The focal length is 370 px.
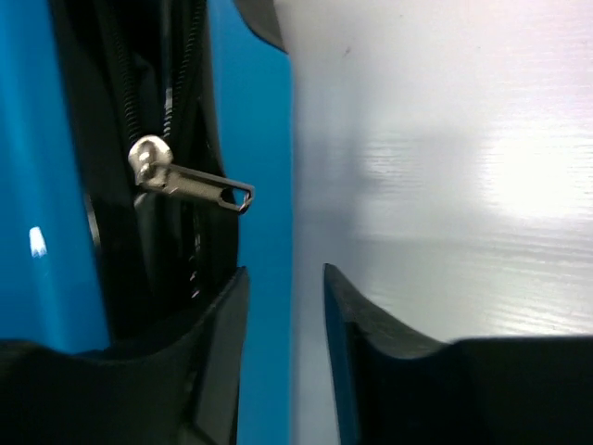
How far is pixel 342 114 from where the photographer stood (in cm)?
22.4

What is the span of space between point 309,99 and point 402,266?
118mm

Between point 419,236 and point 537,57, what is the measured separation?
10.7cm

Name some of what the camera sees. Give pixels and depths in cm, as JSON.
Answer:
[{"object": "black zipper", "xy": [125, 82], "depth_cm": 11.6}]

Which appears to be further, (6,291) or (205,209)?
(205,209)

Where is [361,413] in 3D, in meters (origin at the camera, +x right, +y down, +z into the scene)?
(0.011, 0.032, 0.062)

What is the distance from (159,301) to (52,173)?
0.168 ft

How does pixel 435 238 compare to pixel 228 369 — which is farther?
pixel 435 238

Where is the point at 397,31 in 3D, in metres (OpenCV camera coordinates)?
(0.056, -0.109, 0.204)

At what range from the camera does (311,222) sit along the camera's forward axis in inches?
9.52

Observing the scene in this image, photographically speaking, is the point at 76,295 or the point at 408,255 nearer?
the point at 76,295

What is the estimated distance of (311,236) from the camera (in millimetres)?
243

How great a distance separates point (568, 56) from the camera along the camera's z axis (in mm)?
174

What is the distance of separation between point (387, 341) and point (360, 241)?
0.521ft

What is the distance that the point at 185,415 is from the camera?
6.8 centimetres

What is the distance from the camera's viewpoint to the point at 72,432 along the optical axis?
1.59 inches

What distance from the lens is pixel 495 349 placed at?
32 millimetres

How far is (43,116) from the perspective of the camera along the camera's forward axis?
0.10 m
